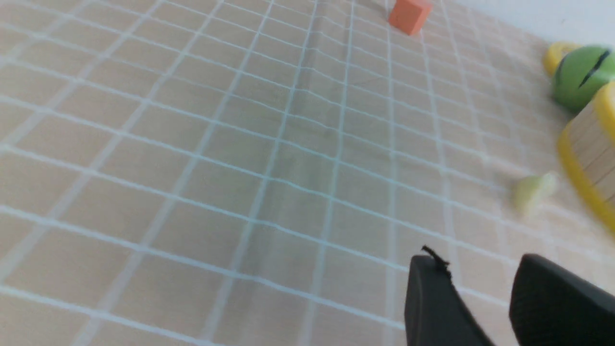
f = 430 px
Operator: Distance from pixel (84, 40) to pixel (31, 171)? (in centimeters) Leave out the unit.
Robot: 14.8
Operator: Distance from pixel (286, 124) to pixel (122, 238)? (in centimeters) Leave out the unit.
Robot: 16.1
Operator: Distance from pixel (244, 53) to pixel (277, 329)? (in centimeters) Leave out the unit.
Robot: 26.5
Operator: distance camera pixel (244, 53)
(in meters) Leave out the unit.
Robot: 0.399
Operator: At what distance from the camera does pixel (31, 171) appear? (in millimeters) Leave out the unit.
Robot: 237
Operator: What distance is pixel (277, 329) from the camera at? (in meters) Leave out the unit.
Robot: 0.223
